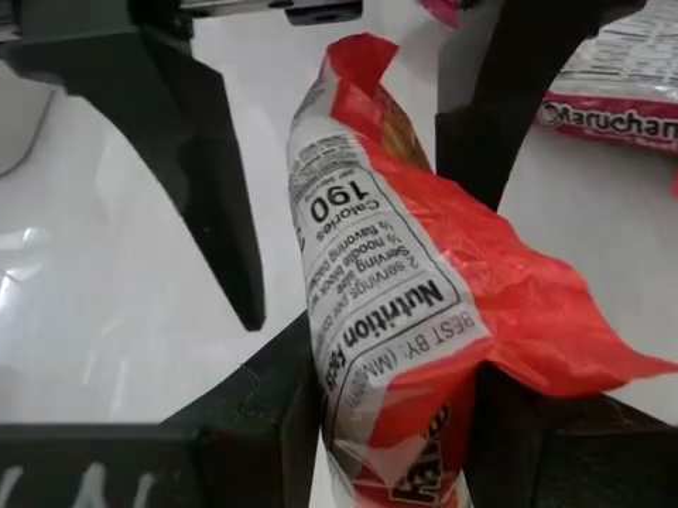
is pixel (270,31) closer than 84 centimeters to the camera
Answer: yes
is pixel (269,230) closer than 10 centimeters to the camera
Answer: no
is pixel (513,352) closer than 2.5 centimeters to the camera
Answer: no
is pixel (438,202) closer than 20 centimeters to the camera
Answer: yes
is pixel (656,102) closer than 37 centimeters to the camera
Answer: yes
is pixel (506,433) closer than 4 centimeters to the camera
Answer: no
